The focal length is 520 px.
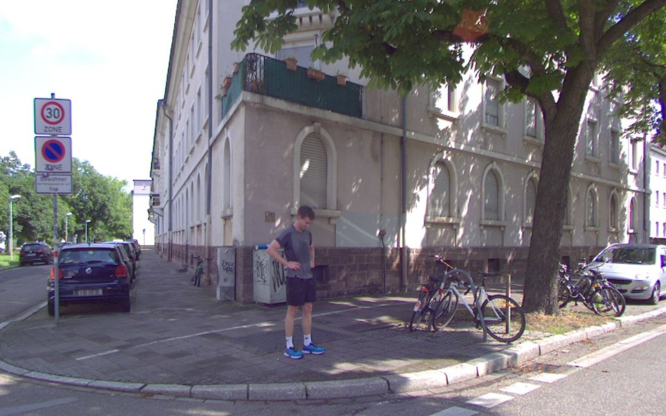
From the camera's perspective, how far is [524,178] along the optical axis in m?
19.6

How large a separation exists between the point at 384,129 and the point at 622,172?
18792 mm

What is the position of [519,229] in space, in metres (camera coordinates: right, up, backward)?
(6.42, -0.76, -19.28)

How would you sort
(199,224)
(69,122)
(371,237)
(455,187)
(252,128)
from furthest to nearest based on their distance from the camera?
(199,224)
(455,187)
(371,237)
(252,128)
(69,122)

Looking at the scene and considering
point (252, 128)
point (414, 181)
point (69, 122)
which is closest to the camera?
point (69, 122)

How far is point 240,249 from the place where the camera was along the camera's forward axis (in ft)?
34.8

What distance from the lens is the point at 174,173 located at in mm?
31969

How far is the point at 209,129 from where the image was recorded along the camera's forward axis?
15.0 metres

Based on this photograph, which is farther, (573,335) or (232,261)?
(232,261)

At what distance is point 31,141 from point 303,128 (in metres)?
5.49

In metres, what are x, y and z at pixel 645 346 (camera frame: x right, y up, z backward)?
(4.60, -1.99, -8.37)

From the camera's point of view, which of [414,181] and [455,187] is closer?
[414,181]

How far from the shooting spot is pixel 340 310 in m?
9.88

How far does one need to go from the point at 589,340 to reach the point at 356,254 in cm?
536

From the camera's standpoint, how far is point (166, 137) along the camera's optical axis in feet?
119

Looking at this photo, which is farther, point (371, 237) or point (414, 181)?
point (414, 181)

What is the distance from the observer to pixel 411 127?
48.1ft

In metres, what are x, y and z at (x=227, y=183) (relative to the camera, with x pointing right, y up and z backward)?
(-2.60, 0.58, -12.72)

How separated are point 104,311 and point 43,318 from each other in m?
1.39

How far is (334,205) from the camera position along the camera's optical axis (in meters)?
12.2

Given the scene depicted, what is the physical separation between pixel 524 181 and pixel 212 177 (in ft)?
36.5

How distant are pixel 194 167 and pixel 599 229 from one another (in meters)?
18.1

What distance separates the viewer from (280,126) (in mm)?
11078
